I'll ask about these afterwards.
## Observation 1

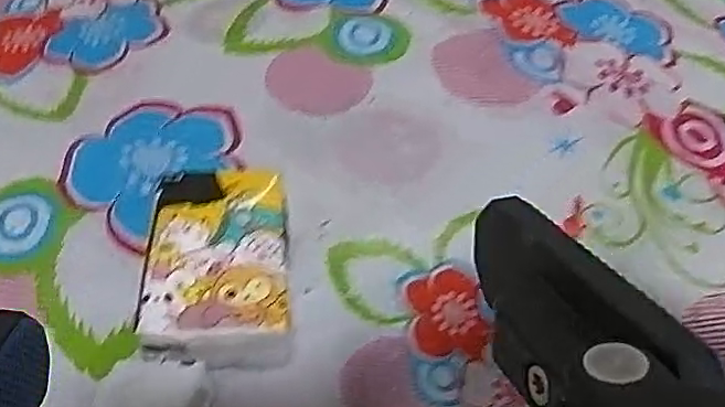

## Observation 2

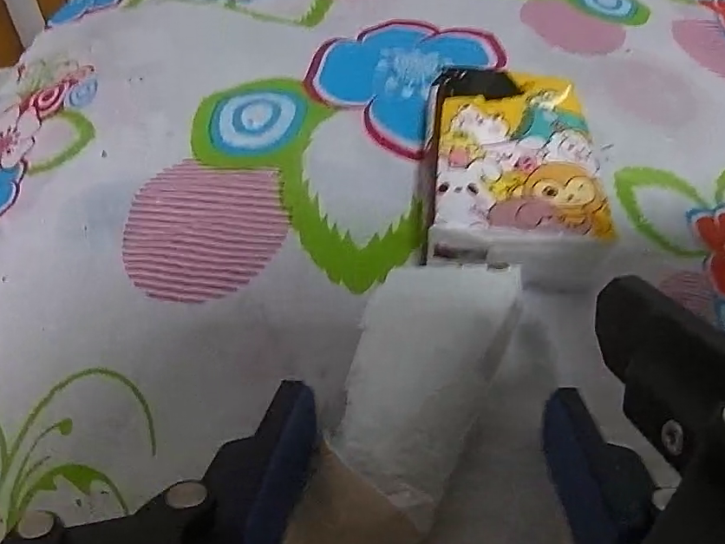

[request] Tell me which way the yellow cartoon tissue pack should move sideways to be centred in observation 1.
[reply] right
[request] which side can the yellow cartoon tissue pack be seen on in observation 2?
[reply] right
